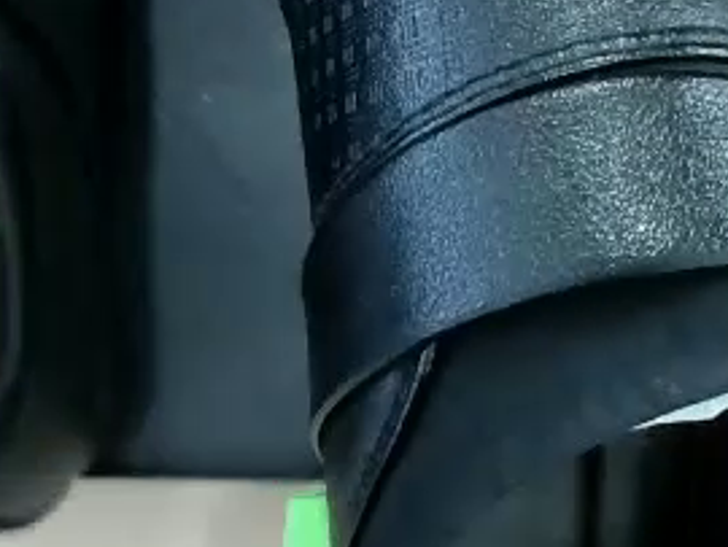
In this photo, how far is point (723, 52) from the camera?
101 mm

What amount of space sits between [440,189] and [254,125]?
166 millimetres

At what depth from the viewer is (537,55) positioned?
0.099 m

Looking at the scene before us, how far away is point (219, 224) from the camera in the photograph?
26.2 cm

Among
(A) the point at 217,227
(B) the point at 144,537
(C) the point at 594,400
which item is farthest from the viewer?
(B) the point at 144,537

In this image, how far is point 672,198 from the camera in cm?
9.2

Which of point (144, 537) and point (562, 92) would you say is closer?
point (562, 92)

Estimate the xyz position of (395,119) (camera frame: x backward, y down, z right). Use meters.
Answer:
(-0.105, -0.017, 0.003)

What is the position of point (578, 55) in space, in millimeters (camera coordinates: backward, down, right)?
(-99, -23, 22)

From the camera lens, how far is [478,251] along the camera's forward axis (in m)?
0.096

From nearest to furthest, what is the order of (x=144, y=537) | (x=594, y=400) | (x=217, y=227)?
(x=594, y=400), (x=217, y=227), (x=144, y=537)

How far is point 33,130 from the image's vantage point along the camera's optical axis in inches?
7.13

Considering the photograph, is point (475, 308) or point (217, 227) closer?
point (475, 308)

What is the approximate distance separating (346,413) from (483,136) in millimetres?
33

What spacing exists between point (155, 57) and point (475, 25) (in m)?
0.174

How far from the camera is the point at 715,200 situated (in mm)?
92

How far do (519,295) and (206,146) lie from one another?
180 millimetres

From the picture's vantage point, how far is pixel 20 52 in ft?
0.587

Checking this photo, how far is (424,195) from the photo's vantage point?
0.101 m

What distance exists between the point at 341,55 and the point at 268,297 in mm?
155

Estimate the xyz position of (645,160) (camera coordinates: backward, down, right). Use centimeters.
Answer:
(-9.4, -1.1, 2.8)

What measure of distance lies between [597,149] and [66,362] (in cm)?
14.1
